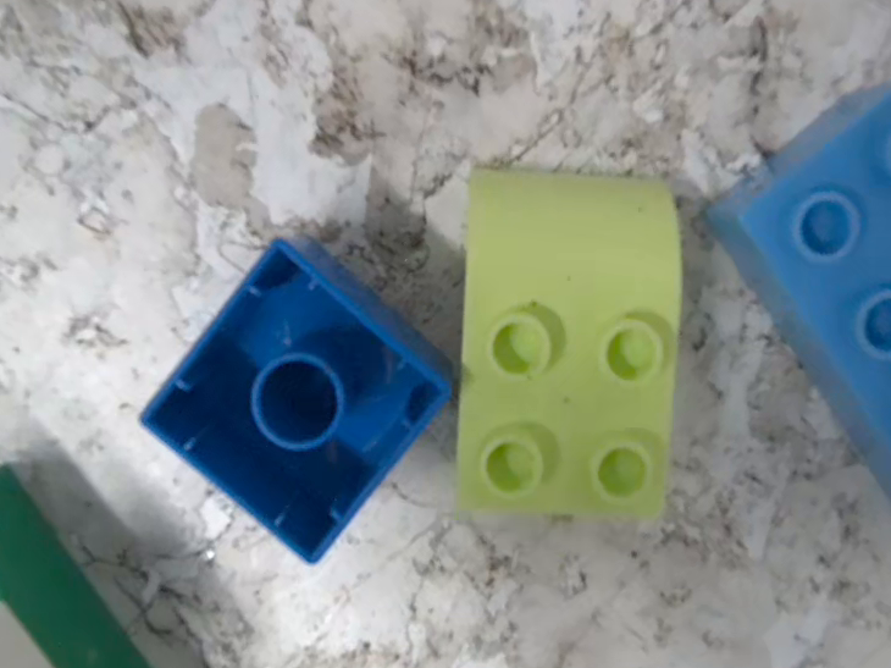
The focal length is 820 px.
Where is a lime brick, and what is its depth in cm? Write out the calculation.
Pixel: (571, 292)
Edge pixels: (463, 339), (675, 349)
Size in the image = √((675 − 463)² + (349 − 339)²) = 212 px
Physical size ≈ 3.0 cm
Distance = focal length × physical size / size in the image = 820 × 3.0 / 212 = 11.6 cm
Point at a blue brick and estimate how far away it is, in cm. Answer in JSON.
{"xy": [873, 247], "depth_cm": 12.0}
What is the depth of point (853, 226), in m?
0.115
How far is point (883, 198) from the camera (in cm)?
12.0
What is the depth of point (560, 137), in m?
0.136
